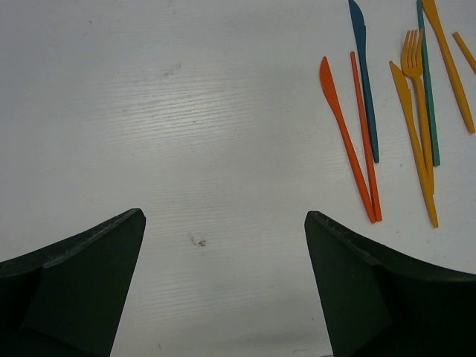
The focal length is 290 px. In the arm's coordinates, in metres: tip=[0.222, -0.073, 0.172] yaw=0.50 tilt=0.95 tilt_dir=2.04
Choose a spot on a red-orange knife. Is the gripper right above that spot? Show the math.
Red-orange knife: at (343, 137)
Going straight down, the gripper lands at: (222, 209)
Offset right in the image ≈ 0.129 m
Offset up in the image ≈ 0.078 m
Image right, in the arm's axes = (cos(yaw), sin(yaw)) = (cos(0.50), sin(0.50)) = (0.878, 0.479)
Image up, in the arm's axes = (-sin(yaw), cos(yaw)) = (-0.479, 0.878)
Move = offset right · image right + offset up · image up = 0.129 · (0.878, 0.479) + 0.078 · (-0.479, 0.878) = (0.076, 0.130) m
New position = tip + move = (0.222, -0.073) + (0.076, 0.130) = (0.298, 0.057) m
Length of the move = √(0.076² + 0.130²) = 0.151 m
Lined up (within 0.02 m)? 0.151 ≥ 0.02, so no
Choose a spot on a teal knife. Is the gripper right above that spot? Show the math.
Teal knife: at (364, 75)
Going straight down, the gripper lands at: (222, 209)
Offset right in the image ≈ 0.152 m
Offset up in the image ≈ 0.145 m
Image right, in the arm's axes = (cos(yaw), sin(yaw)) = (cos(0.50), sin(0.50)) = (0.878, 0.479)
Image up, in the arm's axes = (-sin(yaw), cos(yaw)) = (-0.479, 0.878)
Move = offset right · image right + offset up · image up = 0.152 · (0.878, 0.479) + 0.145 · (-0.479, 0.878) = (0.064, 0.200) m
New position = tip + move = (0.222, -0.073) + (0.064, 0.200) = (0.286, 0.127) m
Length of the move = √(0.064² + 0.200²) = 0.210 m
Lined up (within 0.02 m)? 0.210 ≥ 0.02, so no
